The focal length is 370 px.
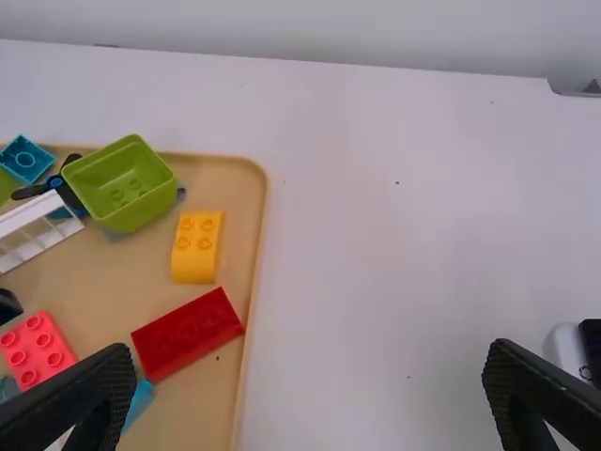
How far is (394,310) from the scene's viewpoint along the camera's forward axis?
277mm

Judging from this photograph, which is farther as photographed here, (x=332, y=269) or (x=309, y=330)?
(x=332, y=269)

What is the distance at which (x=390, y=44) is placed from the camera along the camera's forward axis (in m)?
0.444

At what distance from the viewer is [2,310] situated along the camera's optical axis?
0.815 feet

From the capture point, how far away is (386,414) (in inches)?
9.41

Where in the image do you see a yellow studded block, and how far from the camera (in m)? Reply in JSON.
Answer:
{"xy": [196, 248], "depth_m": 0.273}

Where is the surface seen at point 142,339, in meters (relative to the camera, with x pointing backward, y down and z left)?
(-0.232, 0.070, 0.106)

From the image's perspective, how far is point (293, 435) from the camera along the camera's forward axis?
0.231 meters

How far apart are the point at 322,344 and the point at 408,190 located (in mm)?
164

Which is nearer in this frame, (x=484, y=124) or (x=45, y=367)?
(x=45, y=367)

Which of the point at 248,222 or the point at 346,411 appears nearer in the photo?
the point at 346,411

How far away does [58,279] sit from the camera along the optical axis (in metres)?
0.277

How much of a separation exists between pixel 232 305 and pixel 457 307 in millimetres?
169

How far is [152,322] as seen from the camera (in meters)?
0.238

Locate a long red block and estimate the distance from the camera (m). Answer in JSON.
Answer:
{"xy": [189, 334], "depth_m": 0.237}

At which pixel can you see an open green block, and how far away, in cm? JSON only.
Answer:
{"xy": [121, 182], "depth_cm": 30.0}

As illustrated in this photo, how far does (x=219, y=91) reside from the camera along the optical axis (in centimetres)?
40.7

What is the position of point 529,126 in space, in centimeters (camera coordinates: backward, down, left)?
(-39.5, -11.2, -24.0)

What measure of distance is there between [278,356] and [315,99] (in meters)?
0.278

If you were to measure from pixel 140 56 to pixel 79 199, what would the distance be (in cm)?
24.0
